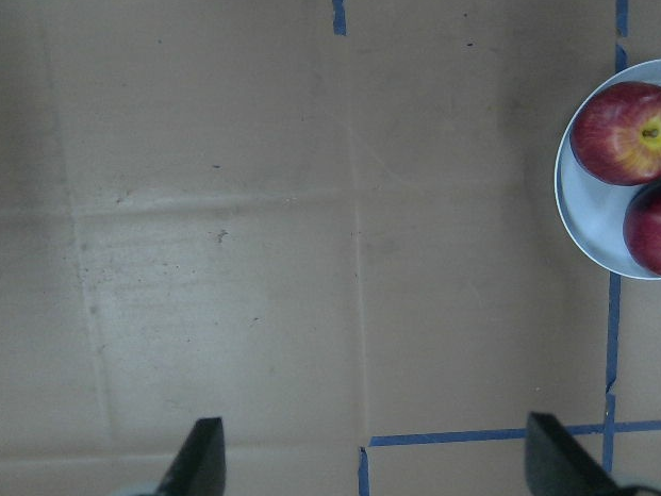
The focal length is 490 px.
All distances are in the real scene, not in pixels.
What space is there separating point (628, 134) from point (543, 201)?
9.3cm

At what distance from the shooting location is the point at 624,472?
0.472 m

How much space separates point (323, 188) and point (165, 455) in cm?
29.8

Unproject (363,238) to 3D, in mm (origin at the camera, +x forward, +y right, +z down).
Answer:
(439, 29, -8)

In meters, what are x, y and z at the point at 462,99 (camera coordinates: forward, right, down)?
(0.417, 0.112, -0.127)

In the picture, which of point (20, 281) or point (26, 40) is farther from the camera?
point (20, 281)

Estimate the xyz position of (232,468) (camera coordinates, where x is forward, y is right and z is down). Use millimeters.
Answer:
(479, -95, 214)

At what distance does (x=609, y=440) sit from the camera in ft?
1.532

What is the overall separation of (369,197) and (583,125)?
17.8cm

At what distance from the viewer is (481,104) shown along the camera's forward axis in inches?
16.41

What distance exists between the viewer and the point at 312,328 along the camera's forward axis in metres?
0.454

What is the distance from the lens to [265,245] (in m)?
0.441

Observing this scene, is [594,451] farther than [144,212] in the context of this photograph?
Yes

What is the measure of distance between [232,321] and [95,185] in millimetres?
170

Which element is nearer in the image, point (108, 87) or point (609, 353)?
point (108, 87)

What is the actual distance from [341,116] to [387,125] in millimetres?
41

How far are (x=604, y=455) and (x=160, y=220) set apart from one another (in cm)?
47.3

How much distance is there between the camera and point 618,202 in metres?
0.424

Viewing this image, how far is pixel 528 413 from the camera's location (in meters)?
0.464

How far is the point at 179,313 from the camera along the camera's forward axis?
45.4 centimetres

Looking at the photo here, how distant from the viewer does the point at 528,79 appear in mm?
413
